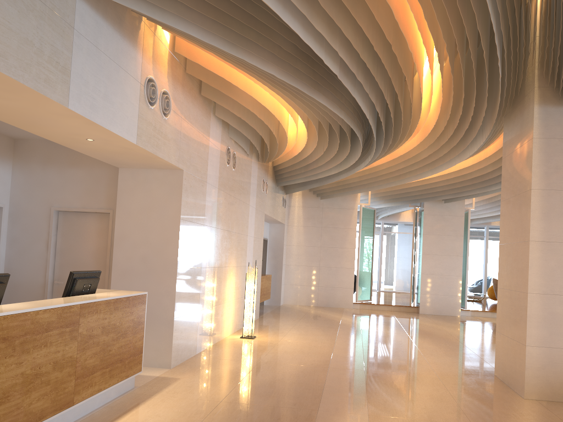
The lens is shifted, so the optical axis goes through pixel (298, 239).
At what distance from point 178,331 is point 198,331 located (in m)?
0.89

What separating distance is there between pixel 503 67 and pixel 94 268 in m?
6.12

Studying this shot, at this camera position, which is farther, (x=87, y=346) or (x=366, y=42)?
(x=366, y=42)

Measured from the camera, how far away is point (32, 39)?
11.1ft

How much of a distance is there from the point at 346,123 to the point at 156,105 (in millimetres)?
3305

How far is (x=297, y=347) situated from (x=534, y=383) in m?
3.81

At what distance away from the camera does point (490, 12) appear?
3.80 m

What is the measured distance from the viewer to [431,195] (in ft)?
47.8

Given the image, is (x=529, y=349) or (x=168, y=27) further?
(x=529, y=349)

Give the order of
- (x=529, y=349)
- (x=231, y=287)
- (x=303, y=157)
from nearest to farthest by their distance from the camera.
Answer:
(x=529, y=349) → (x=231, y=287) → (x=303, y=157)

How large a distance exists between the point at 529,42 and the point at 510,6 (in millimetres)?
1507

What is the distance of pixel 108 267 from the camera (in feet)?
21.9

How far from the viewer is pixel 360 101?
20.3ft

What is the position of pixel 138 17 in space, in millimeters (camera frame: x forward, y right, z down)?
(4954, -1621, -2255)

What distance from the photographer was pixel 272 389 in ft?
18.3

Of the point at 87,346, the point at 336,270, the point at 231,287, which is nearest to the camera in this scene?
the point at 87,346

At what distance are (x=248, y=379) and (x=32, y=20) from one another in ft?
14.2

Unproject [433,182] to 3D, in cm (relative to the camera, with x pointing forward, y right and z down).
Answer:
(1387, 384, -161)

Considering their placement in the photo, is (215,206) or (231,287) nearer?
(215,206)

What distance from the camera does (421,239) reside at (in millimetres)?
15665

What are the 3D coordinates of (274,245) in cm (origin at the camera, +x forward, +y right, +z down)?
(1560, -76, 22)

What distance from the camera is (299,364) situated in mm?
6999

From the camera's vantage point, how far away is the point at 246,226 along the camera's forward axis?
10.2 metres
